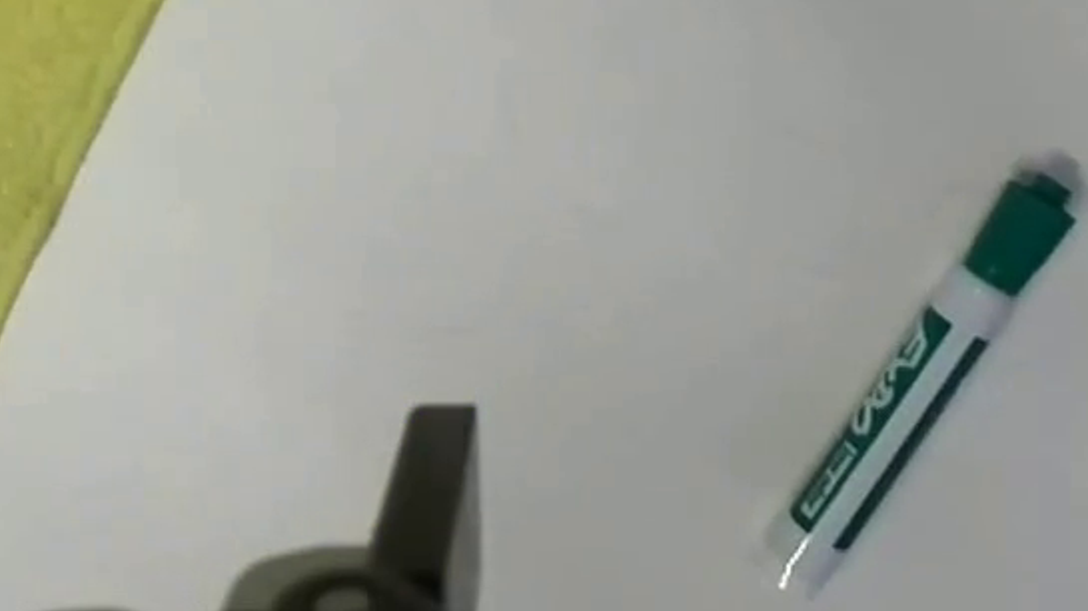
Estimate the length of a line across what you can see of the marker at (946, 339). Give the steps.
Physical span ≈ 12.9 cm
Edges: (779, 585), (1069, 159)
Span in pixels = √((1069 − 779)² + (585 − 159)²) = 515 px
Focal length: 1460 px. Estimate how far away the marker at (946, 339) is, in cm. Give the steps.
Distance from the camera = focal length × physical span / span in pixels = 1460 × 12.9 / 515 = 36.6 cm
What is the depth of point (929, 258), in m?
0.360
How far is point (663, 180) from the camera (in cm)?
35.6
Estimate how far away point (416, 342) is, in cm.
36.9
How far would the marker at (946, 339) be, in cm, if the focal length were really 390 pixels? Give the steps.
Distance from the camera = focal length × physical span / span in pixels = 390 × 12.9 / 515 = 9.8 cm
